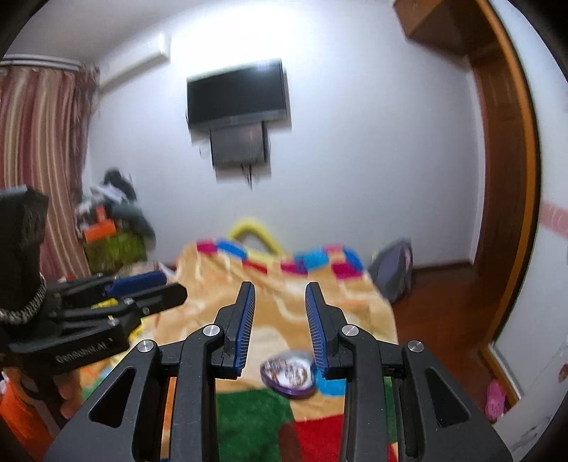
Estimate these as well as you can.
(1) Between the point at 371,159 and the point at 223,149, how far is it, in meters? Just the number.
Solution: 1.05
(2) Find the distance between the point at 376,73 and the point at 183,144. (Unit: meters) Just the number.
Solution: 1.59
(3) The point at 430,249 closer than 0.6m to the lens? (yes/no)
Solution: no
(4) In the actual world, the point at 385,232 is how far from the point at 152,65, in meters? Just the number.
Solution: 2.49
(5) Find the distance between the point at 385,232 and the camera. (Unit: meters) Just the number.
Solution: 1.55
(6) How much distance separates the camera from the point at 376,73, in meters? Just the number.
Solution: 1.18
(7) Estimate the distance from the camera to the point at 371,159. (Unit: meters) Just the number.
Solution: 1.40
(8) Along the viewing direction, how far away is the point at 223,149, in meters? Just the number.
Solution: 1.42
